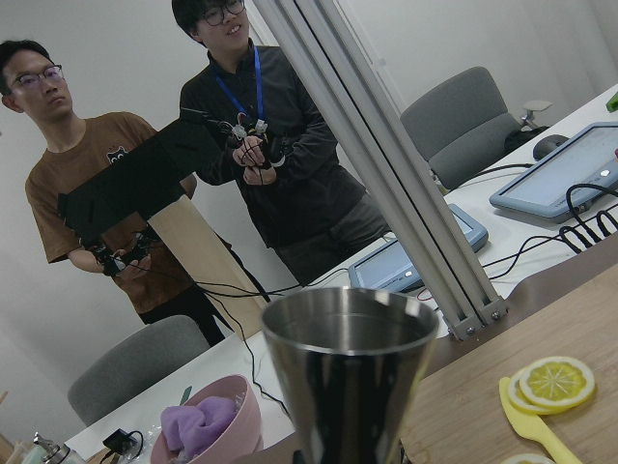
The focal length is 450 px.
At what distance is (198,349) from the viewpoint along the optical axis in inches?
50.85

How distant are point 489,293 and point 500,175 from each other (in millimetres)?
710

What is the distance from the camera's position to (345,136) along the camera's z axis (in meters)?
0.449

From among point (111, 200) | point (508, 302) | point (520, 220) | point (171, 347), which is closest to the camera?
point (508, 302)

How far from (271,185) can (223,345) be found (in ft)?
1.650

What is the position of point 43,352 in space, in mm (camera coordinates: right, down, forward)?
(-1455, 644, 2452)

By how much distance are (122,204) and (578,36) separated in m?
2.109

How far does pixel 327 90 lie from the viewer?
1.433ft

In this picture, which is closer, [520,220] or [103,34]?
[520,220]

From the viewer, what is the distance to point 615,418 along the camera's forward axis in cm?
33.0

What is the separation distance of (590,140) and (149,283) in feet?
4.399

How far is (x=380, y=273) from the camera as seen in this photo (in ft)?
3.238

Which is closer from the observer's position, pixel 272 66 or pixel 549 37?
pixel 272 66

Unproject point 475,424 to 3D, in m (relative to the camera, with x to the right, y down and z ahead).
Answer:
(0.147, 0.168, 0.396)

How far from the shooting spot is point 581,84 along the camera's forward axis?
2.327 metres

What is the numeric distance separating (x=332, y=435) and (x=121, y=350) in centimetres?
131.1

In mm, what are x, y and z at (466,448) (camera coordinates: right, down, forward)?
(134, 182, 382)

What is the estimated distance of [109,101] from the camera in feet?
7.256

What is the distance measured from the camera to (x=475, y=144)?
200.8 cm

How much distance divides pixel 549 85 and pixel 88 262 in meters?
2.436

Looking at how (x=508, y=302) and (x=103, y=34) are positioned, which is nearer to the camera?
(x=508, y=302)

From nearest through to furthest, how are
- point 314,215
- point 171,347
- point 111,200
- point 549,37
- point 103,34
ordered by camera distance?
point 111,200 → point 171,347 → point 314,215 → point 103,34 → point 549,37

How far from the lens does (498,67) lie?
240.7cm
